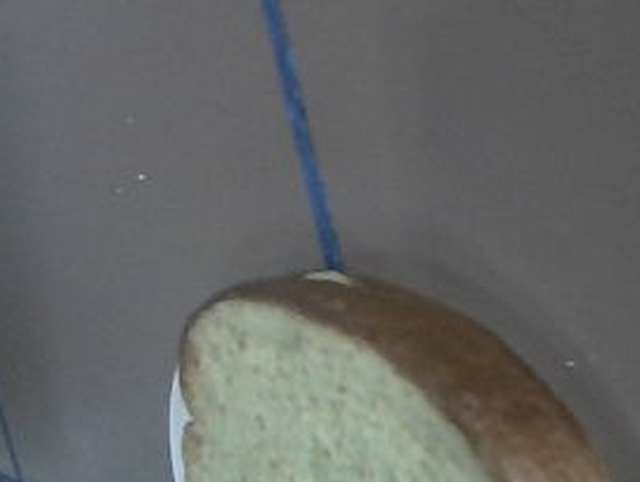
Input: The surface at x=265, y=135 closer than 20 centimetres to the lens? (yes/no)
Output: No
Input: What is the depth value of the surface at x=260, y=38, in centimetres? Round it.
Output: 36 centimetres
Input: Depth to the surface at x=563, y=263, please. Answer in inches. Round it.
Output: 11 inches
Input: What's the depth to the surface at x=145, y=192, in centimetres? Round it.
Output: 45 centimetres
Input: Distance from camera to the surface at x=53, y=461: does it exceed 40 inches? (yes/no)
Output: No
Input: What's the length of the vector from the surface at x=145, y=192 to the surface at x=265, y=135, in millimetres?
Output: 92 millimetres
